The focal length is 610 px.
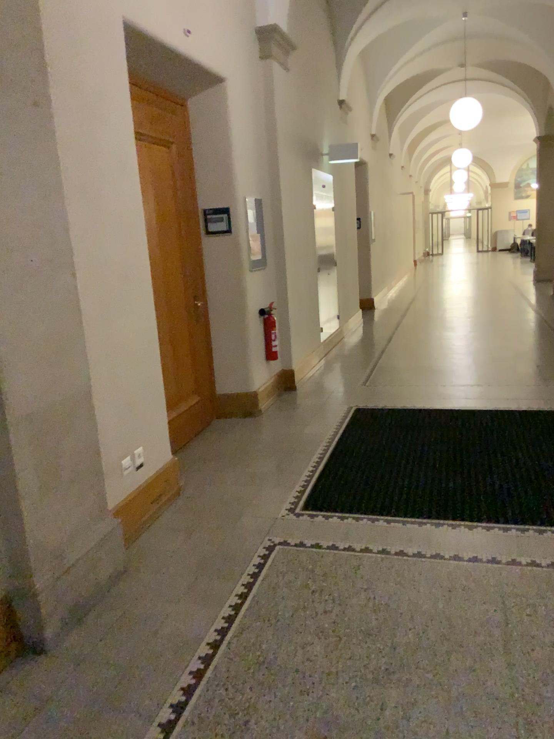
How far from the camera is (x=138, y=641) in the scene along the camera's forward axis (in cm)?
232

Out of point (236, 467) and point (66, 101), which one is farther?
point (236, 467)

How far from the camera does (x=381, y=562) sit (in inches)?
109

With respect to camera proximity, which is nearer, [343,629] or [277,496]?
[343,629]

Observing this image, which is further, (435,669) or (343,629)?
(343,629)

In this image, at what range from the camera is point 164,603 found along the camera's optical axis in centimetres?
256

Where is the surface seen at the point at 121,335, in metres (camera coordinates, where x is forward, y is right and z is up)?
(3.12, -0.79, 0.14)

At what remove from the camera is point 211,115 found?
4.71 metres

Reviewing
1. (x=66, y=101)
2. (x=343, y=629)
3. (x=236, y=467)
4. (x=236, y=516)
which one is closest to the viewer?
(x=343, y=629)

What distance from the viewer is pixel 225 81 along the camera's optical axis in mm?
4688

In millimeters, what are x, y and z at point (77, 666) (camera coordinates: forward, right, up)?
(2201, -713, -1101)

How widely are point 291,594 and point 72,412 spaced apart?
1187mm

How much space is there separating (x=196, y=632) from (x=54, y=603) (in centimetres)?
56

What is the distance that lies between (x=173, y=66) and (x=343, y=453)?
2791 mm

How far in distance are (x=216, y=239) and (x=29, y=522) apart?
3.14 m

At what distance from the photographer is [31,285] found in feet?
7.52

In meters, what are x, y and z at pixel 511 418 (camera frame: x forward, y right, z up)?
(4.58, 1.76, -0.43)

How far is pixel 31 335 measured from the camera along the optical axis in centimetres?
229

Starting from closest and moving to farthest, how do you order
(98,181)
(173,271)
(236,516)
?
(98,181)
(236,516)
(173,271)

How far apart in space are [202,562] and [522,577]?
1417 mm

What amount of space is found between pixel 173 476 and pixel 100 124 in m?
2.00

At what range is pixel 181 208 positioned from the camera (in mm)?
4488

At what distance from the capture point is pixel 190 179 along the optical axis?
4.72 m
